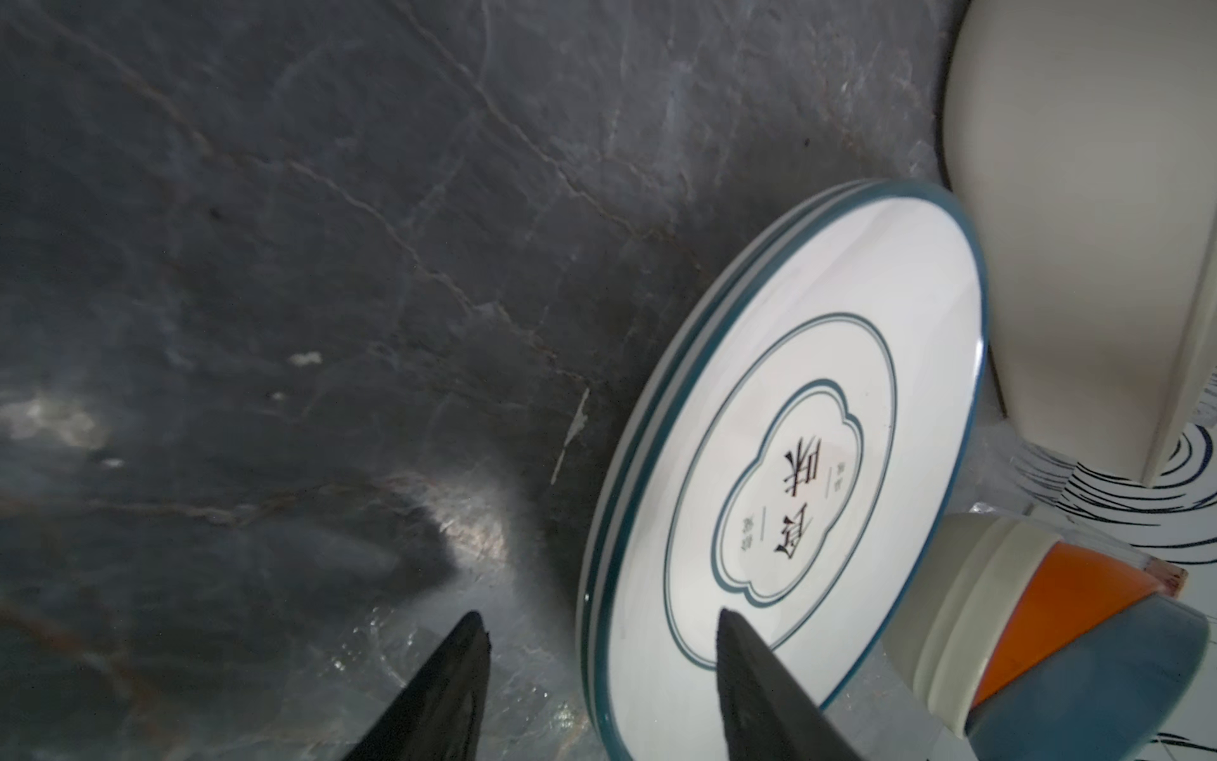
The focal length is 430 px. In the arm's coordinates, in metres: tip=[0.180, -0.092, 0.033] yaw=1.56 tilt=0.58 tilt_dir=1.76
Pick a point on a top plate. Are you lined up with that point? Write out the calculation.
Top plate: pixel (788, 458)
Where the gripper would land: (600, 633)
Gap right in the image ~ 0.091 m
Gap up in the image ~ 0.006 m
Image right, in the arm's axes = (cos(yaw), sin(yaw)) = (cos(1.56), sin(1.56)) = (0.011, 1.000)
Image up, in the arm's axes = (-sin(yaw), cos(yaw)) = (-1.000, 0.011)
Move = gap right * image right + gap up * image up = 0.091 * (0.011, 1.000) + 0.006 * (-1.000, 0.011) = (-0.005, 0.091) m
New position = tip + move = (0.180, -0.092) + (-0.005, 0.091) = (0.175, -0.001) m
Length of the move = sqrt((-0.005)**2 + 0.091**2) = 0.091 m
Lined up (within 0.02 m)? 0.091 >= 0.02, so no
